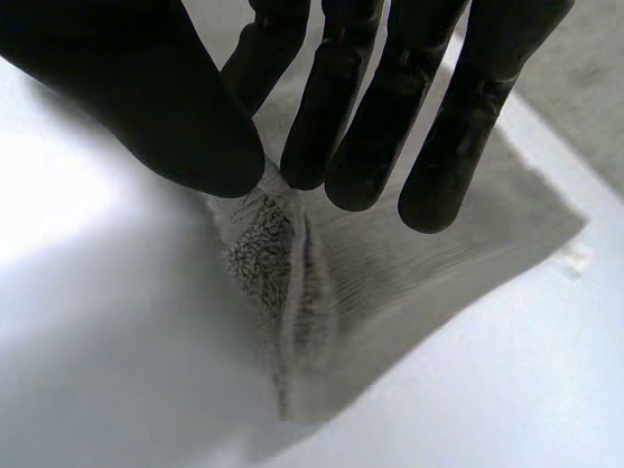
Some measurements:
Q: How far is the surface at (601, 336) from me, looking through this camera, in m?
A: I'd say 0.311 m.
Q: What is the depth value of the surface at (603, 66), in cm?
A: The surface at (603, 66) sits about 54.1 cm away.
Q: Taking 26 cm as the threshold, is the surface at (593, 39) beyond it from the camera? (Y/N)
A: Y.
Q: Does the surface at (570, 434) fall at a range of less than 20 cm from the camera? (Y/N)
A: N.
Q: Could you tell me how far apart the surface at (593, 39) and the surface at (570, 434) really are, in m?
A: Roughly 0.500 m.
